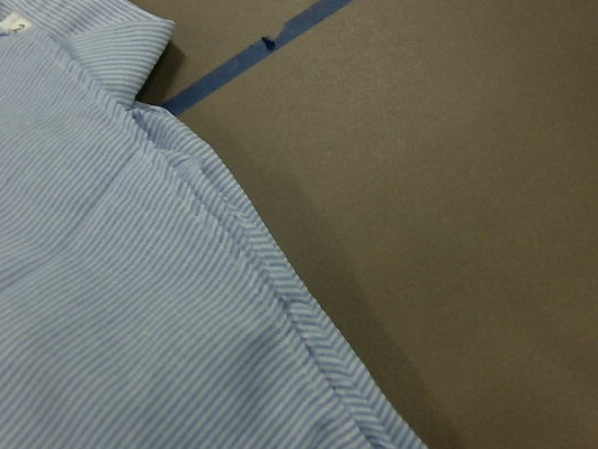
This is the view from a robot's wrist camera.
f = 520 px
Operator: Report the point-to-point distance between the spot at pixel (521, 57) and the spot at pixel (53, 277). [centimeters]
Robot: 18.8 centimeters
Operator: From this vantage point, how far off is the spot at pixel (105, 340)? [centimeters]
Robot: 16.7 centimeters
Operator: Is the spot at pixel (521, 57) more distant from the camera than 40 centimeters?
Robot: No
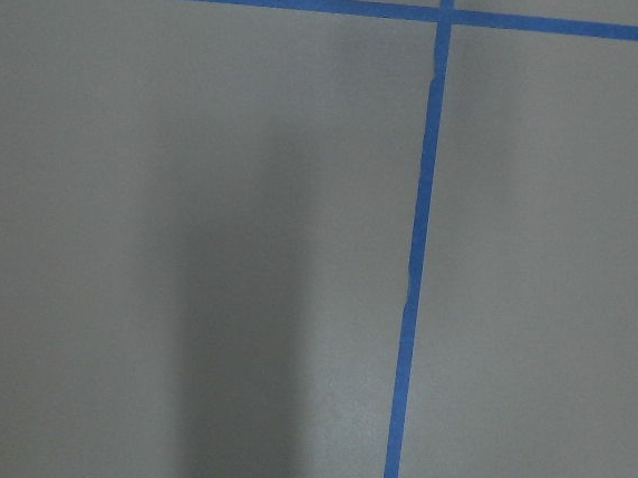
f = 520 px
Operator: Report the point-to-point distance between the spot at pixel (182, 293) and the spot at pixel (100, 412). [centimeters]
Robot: 10.7 centimeters
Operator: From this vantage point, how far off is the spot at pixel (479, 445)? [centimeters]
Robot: 36.3 centimeters
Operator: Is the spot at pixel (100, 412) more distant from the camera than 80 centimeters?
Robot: No
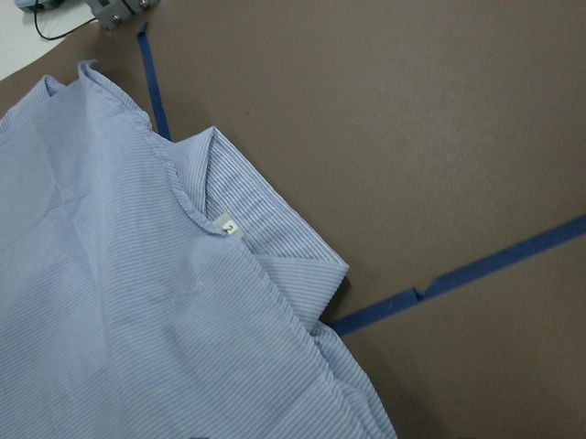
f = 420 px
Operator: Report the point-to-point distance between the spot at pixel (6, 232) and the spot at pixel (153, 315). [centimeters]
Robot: 19.0 centimeters
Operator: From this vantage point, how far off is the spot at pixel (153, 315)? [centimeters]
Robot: 28.1 centimeters
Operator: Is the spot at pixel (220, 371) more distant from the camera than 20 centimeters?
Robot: Yes
